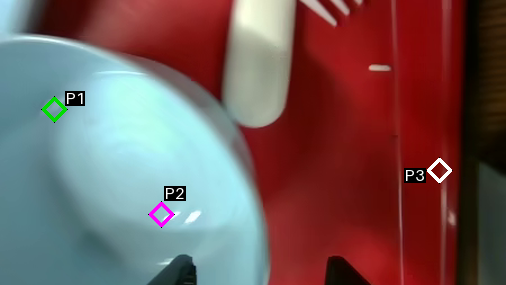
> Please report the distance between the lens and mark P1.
13.9 cm
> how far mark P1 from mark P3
14.5 cm
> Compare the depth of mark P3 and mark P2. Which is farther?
mark P2
